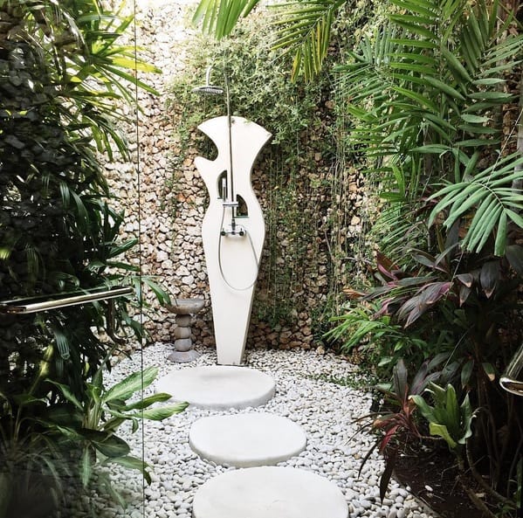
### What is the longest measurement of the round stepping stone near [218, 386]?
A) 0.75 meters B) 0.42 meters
A) 0.75 meters

